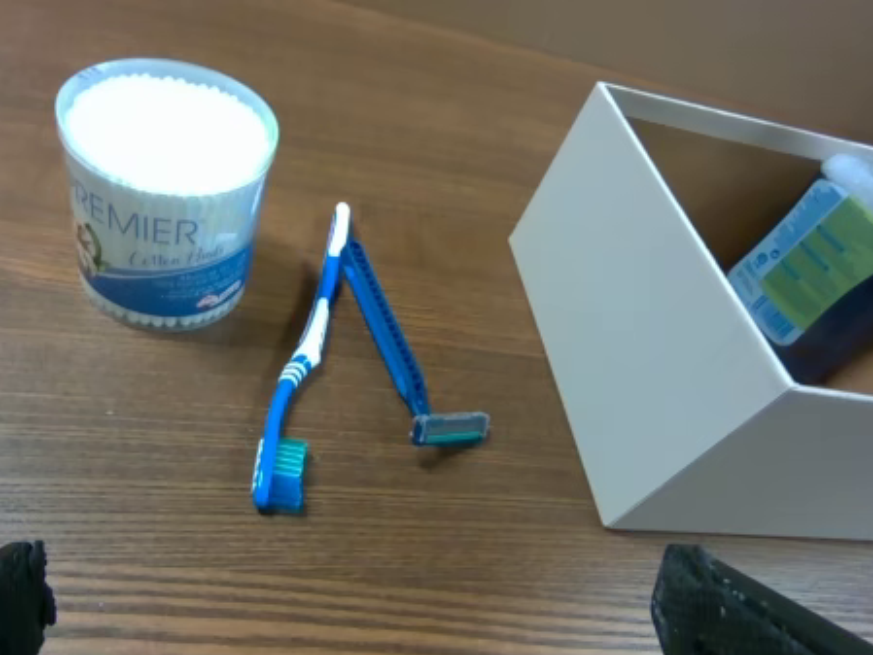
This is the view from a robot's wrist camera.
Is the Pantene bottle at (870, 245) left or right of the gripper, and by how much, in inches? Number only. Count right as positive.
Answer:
9.8
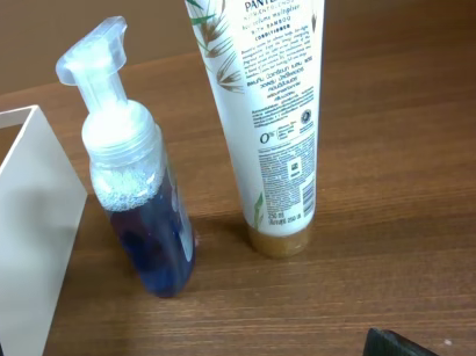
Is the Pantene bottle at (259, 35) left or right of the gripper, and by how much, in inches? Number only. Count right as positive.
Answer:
1.1
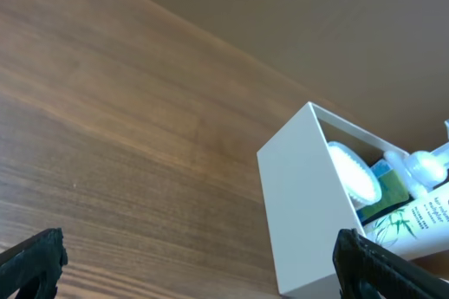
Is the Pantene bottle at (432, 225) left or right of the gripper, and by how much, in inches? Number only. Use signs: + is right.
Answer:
9.1
